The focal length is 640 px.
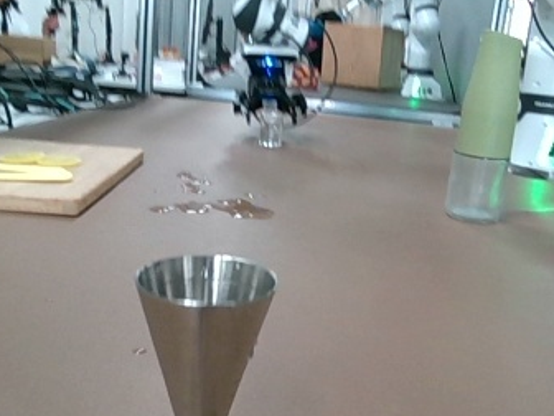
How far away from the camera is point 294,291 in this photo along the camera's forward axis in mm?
521

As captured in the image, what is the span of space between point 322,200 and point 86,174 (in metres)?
0.30

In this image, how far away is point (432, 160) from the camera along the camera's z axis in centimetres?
127.4

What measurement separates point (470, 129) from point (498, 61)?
3.41 inches

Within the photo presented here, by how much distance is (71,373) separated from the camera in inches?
14.47

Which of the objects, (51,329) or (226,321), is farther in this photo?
(51,329)

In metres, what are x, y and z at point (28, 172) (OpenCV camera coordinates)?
(-0.284, -0.040, 0.742)

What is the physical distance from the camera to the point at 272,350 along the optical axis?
416mm

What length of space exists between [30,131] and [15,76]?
53.0cm

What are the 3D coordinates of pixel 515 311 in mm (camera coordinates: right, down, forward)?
(197, 85, 517)

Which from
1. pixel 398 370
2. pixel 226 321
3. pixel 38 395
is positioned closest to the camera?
pixel 226 321

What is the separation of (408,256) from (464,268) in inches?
2.21

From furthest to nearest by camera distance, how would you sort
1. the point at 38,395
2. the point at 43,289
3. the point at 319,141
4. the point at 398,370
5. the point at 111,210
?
1. the point at 319,141
2. the point at 111,210
3. the point at 43,289
4. the point at 398,370
5. the point at 38,395

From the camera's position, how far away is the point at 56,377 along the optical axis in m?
0.36

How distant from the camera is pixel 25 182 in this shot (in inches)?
28.38

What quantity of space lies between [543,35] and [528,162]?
24.0cm

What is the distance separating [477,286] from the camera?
56.9 centimetres

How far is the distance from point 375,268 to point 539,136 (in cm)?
75.9

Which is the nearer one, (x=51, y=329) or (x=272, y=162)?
(x=51, y=329)

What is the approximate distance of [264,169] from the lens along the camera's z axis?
3.329ft

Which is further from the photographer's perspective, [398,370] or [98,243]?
[98,243]

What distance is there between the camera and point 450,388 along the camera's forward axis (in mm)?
385

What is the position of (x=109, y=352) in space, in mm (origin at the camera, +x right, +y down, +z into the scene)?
(-103, 89, 395)
